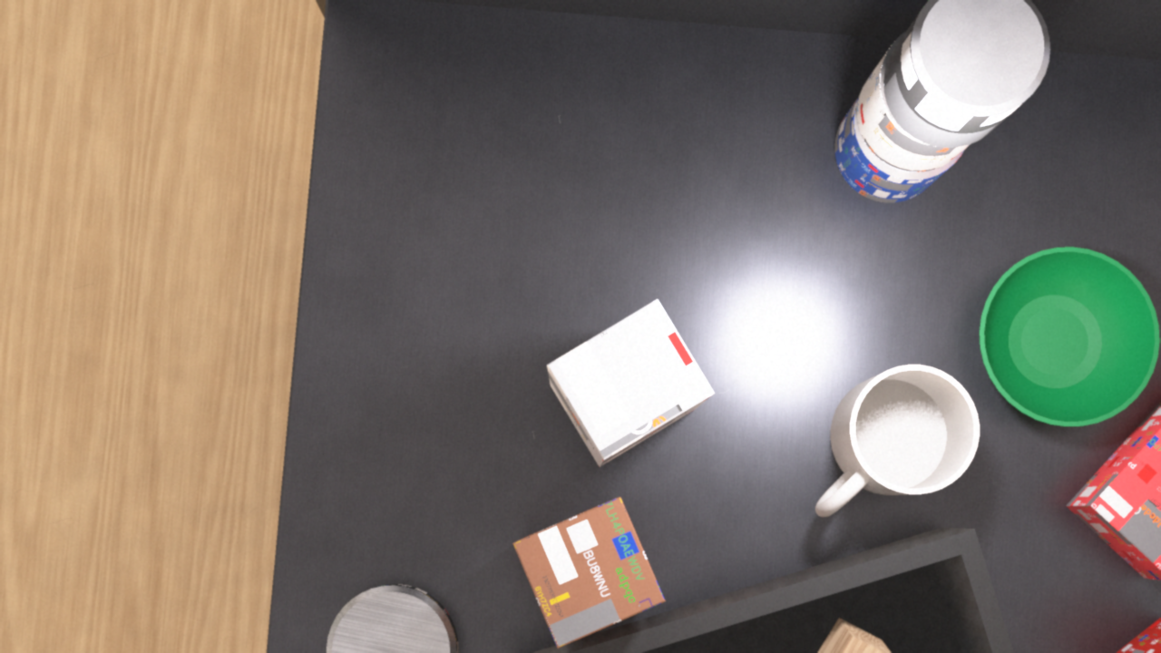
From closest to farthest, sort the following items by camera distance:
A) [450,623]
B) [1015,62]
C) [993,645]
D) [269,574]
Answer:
[1015,62]
[993,645]
[450,623]
[269,574]

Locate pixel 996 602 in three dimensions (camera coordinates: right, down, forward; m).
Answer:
(0.256, 0.170, 1.328)

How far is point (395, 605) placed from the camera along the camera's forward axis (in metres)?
1.41

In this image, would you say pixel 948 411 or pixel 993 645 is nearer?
pixel 993 645

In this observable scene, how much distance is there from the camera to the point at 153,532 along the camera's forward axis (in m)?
2.35

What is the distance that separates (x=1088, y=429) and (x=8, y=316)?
133.2 centimetres

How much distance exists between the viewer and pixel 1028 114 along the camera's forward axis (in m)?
1.48

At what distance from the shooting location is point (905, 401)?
145.5 centimetres

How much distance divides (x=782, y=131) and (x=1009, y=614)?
1.179 ft

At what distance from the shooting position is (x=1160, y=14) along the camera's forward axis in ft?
4.45

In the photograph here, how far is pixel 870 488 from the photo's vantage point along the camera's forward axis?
1.42 metres

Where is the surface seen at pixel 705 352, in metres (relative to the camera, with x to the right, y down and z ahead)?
(0.084, 0.017, 1.461)

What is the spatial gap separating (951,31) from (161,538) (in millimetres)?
1421

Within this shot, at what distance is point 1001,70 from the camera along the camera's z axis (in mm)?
1143

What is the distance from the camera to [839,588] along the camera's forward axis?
1.33m

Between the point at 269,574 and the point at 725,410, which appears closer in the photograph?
the point at 725,410

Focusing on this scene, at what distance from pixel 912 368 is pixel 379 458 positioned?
1.191 ft
